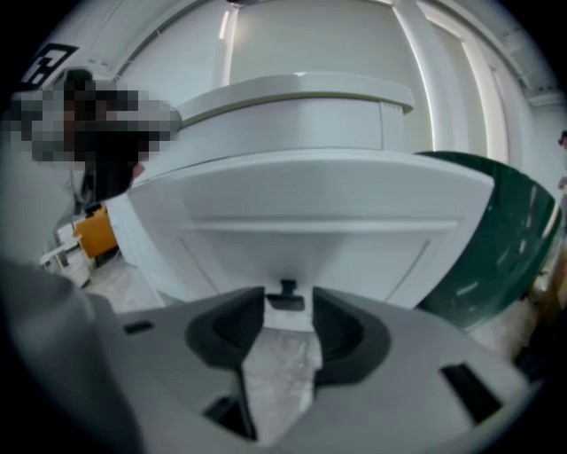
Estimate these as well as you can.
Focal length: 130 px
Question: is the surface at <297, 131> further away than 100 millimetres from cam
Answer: yes

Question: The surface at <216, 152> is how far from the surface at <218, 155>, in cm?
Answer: Roughly 0.7 centimetres.

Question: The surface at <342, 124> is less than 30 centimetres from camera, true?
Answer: yes

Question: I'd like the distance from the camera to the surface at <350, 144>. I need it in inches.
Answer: The surface at <350, 144> sits about 7.8 inches away.

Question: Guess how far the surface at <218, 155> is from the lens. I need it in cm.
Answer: It's roughly 23.8 centimetres from the lens.

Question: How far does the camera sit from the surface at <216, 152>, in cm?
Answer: Estimated at 23.7 centimetres.

